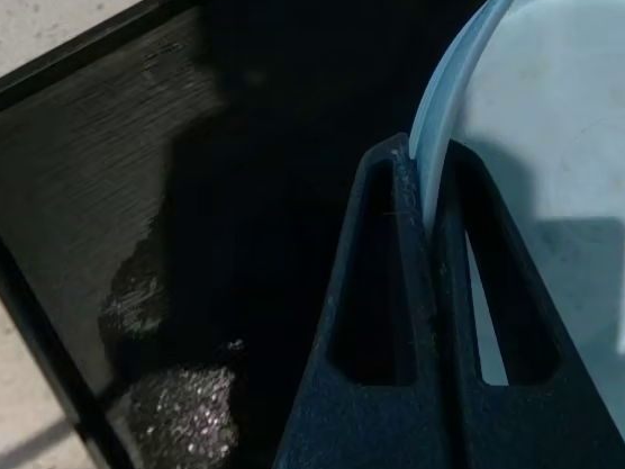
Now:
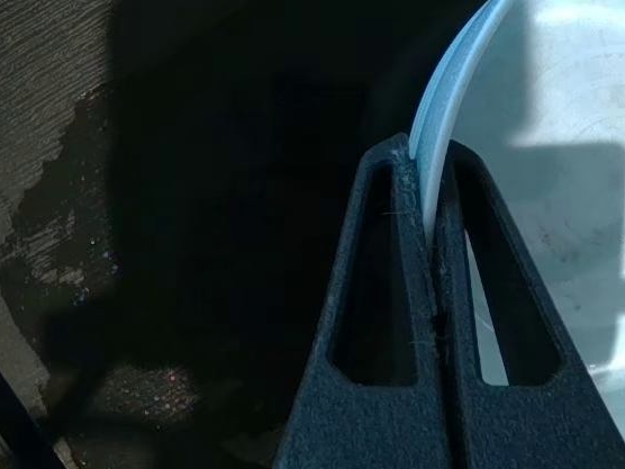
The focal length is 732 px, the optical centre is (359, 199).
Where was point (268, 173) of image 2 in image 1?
[297, 251]
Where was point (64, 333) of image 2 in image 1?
[143, 369]
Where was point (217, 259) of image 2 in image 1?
[259, 314]
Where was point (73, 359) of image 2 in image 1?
[149, 389]
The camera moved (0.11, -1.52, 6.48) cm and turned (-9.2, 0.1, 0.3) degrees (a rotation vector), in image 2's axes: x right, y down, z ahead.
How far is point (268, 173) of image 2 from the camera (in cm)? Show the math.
In image 1: (297, 251)
Lens distortion: small
With the camera's turn undone = (297, 251) rotated by (9.2, -0.1, -0.3) degrees = (296, 134)
Disparity in y = 134 - 173 = -39 px
Pixels from centre = 134 - 199 = -65 px
Depth = (focal length * move down - pixels from centre * move ahead) / disparity = (732 * (-1.52) - (-65) * 6.48) / (-39) = (-1112.64 - (-421.2)) / (-39) = -691.44 / (-39) = 17.7 cm
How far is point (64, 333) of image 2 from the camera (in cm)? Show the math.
In image 1: (143, 369)
Lens distortion: small
With the camera's turn undone = (143, 369) rotated by (9.2, -0.1, -0.3) degrees = (147, 250)
Disparity in x = 147 - 64 = 83 px
Pixels from centre = 147 - 359 = -212 px
Depth = (focal length * move right - pixels from centre * move ahead) / disparity = (732 * 0.11 - (-212) * 6.48) / 83 = (80.52 - (-1373.76)) / 83 = 1454.28 / 83 = 17.5 cm
